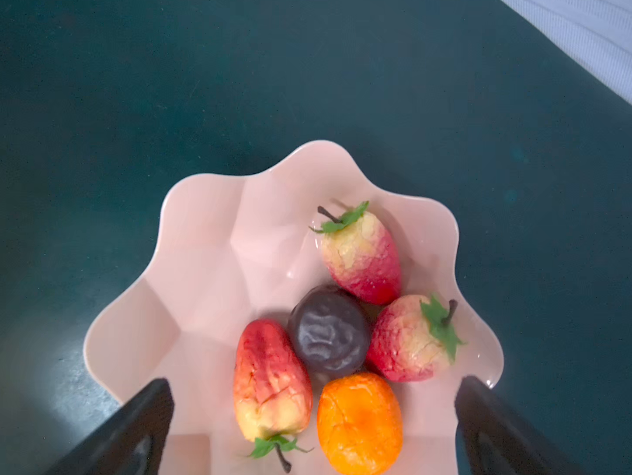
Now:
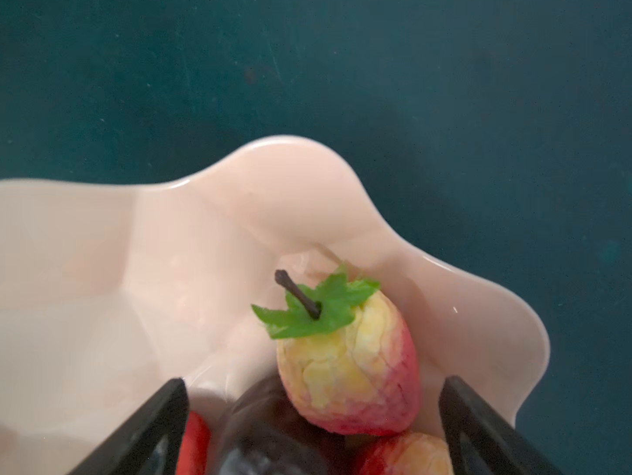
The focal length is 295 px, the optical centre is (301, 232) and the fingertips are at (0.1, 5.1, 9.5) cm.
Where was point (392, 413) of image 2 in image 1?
[385, 264]
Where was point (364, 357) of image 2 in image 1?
[367, 234]
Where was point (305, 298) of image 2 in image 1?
[333, 217]
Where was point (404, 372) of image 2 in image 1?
[387, 242]
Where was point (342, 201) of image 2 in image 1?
[344, 171]
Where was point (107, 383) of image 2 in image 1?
[221, 303]
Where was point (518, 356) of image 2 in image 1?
[443, 233]
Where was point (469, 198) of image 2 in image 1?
[417, 173]
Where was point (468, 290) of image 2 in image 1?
[416, 205]
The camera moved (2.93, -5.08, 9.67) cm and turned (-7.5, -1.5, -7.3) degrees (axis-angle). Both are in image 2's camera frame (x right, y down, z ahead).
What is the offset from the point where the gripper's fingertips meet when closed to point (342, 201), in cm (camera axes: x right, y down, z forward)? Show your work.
Same point in image 1: (344, 171)
Lens distortion: small, but non-square pixels can throw off triangulation
Estimated depth ≈ 10.9 cm
Right of the camera = (x − centre x) × depth ÷ focal length = (342 − 301) × 10.9 ÷ 295 = 1.5 cm
Down from the camera = (y − centre y) × depth ÷ focal length = (201 − 232) × 10.9 ÷ 295 = -1.1 cm
Offset = (right, down, depth) − fingertips = (1.5, -1.1, 10.9) − (0.1, 5.1, 9.5) = (1.4, -6.2, 1.4) cm
Would closing now pinch that exact spot? no
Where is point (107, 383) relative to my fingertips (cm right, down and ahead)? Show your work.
Same point in image 1: (221, 303)
Lens distortion: small
With the camera's turn undone = (221, 303) rotated by (7.5, 1.5, 7.3) degrees = (225, 253)
Shift in y = 253 − 383 = -130 px
Pixels from centre = 253 − 232 = 21 px
Depth = (focal length × move down − pixels from centre × move ahead) ÷ shift = (295 × (-5.08) − 21 × 9.67) ÷ (-130) = (-1498.6 − 203.07) ÷ (-130) = -1701.67 ÷ (-130) = 13.1 cm
Right of the camera ≈ -8.7 cm
Down from the camera ≈ 6.3 cm
Offset = (right, down, depth) − fingertips = (-8.7, 6.3, 13.1) − (0.1, 5.1, 9.5) = (-8.8, 1.2, 3.6) cm
Would closing now pinch that exact spot? no
